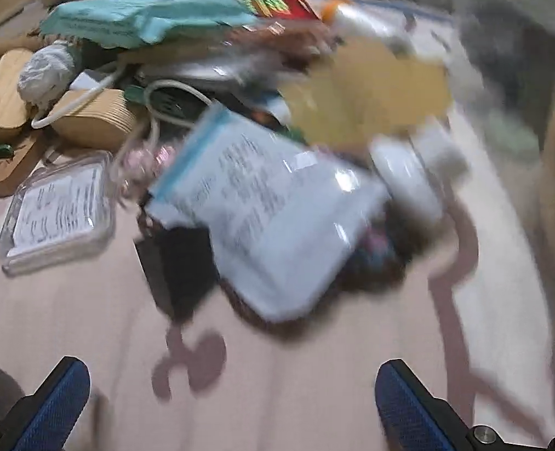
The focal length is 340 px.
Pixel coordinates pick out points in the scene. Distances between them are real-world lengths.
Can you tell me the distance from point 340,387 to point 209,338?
2.05 inches

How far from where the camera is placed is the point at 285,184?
0.135 m

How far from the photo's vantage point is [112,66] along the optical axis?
19.9cm

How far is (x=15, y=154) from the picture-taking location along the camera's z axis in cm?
19.2

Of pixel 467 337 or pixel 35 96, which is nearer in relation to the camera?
pixel 467 337

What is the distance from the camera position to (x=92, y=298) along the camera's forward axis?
0.430 ft

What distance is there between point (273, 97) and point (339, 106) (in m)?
0.051

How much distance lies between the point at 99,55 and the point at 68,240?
14.5 cm

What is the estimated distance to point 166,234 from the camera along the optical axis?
124mm

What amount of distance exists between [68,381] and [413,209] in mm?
142

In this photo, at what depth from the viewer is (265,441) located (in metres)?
0.097

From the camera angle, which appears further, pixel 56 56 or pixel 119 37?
pixel 56 56

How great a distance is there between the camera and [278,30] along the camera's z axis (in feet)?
0.633

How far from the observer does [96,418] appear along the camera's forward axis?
0.318 ft

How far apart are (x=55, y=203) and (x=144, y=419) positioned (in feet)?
0.451

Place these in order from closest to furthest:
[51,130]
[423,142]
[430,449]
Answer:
[430,449]
[423,142]
[51,130]

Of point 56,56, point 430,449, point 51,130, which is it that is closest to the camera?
point 430,449

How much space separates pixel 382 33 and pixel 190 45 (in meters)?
0.169

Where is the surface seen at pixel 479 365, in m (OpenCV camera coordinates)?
(0.085, 0.053, 0.113)

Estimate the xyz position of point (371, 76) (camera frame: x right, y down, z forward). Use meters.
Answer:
(0.056, -0.087, 0.179)

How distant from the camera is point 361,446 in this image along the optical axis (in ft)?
0.313

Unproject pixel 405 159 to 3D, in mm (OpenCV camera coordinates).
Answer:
(56, -30, 140)

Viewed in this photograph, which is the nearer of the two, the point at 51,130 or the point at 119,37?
the point at 119,37
